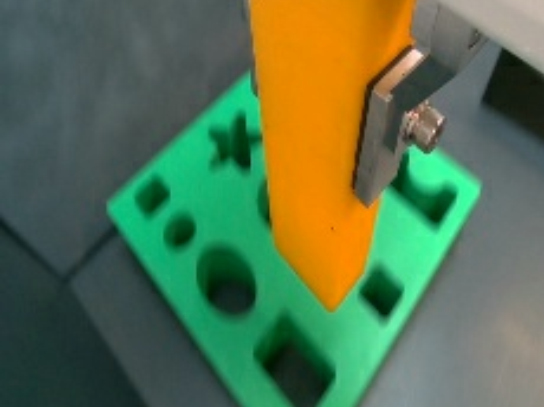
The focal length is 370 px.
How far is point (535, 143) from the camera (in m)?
0.399
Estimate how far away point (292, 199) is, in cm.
17.8
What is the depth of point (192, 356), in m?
0.307
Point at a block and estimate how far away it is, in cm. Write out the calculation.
Location: (199, 218)
Edges: (131, 179), (396, 336)
Size in pixels = √((396 - 131)² + (336 - 179)²) = 308 px
Physical size ≈ 23.9 cm
Depth = focal length × physical size / size in pixels = 370 × 23.9 / 308 = 28.7 cm
